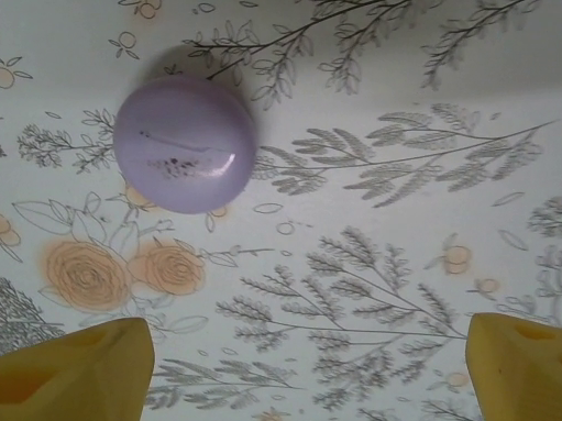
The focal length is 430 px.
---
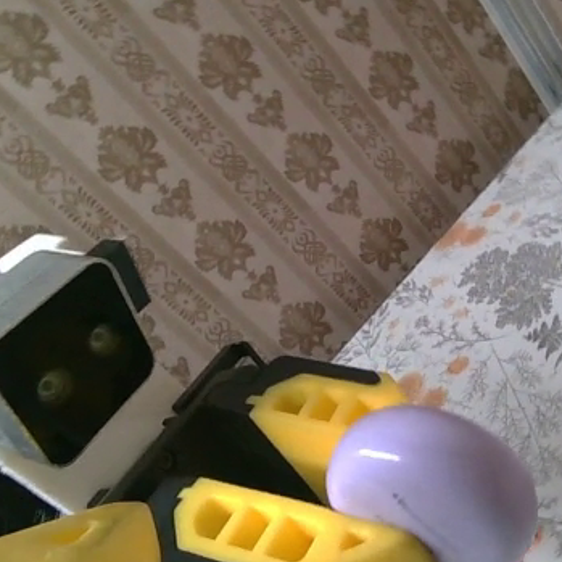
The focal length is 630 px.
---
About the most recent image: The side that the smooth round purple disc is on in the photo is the right.
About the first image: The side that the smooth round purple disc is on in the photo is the left.
